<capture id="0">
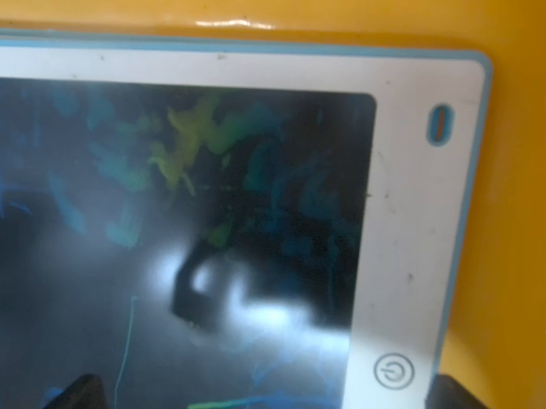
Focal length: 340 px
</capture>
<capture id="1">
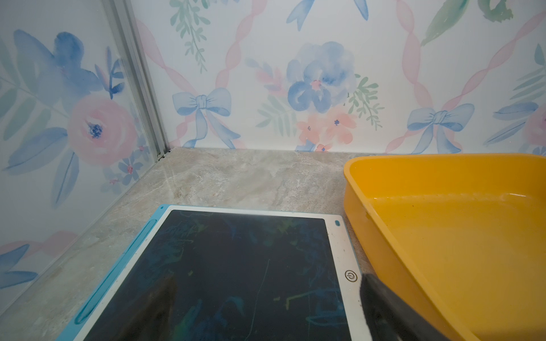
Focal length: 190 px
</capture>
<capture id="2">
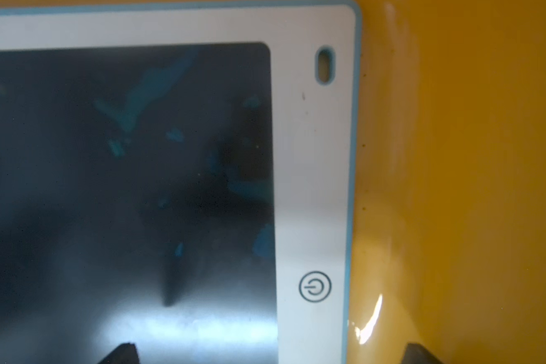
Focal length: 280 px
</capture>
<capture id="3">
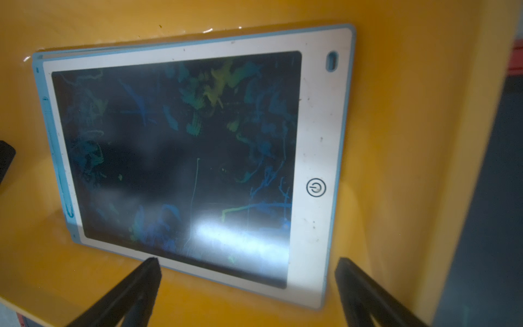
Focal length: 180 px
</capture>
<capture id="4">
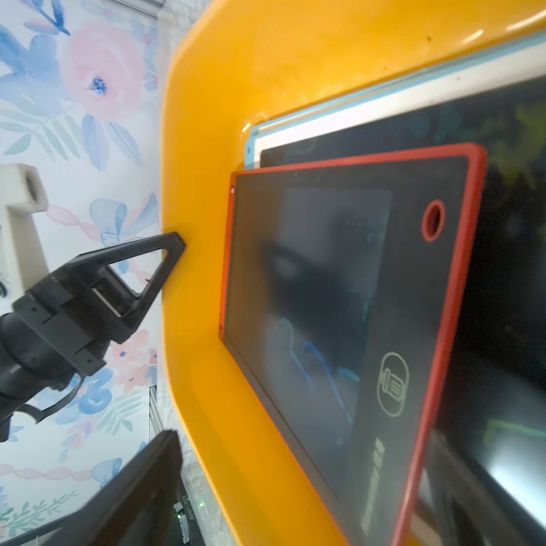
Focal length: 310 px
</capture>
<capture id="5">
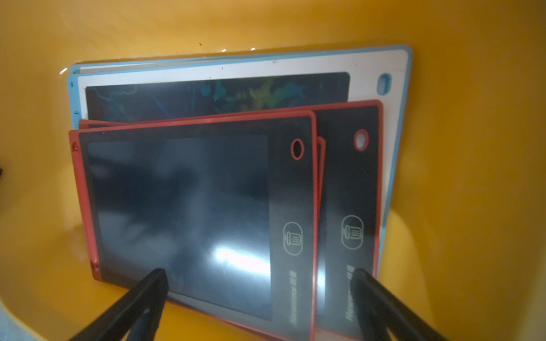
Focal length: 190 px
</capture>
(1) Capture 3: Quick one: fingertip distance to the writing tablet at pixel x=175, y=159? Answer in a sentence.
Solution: The Euclidean distance from the gripper fingertips to the writing tablet at pixel x=175, y=159 is 0.083 meters.
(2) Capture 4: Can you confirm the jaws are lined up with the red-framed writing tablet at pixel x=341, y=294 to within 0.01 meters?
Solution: no
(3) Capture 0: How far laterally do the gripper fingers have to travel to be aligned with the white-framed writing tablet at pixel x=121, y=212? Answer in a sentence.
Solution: The off-center distance of the white-framed writing tablet at pixel x=121, y=212 from the gripper centerline is 0.051 meters left.
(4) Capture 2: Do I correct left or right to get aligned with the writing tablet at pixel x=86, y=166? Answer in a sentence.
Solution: Relative to the gripper, the writing tablet at pixel x=86, y=166 is on the left.
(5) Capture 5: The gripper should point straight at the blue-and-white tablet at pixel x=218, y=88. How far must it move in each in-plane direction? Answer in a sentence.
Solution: Along its own axes, the gripper should go toward the blue-and-white tablet at pixel x=218, y=88 by 0.029 meters left and 0.076 meters up.
